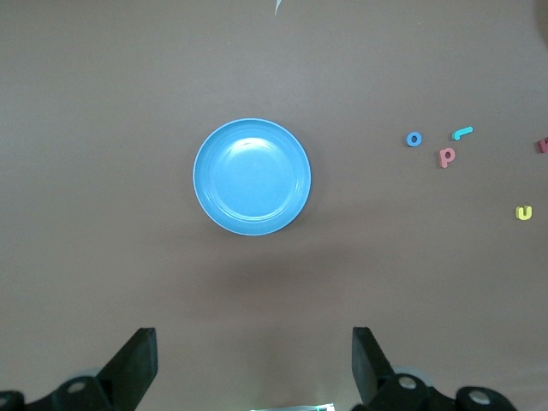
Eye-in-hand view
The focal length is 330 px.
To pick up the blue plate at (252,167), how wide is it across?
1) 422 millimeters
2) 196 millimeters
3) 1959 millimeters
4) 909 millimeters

2)

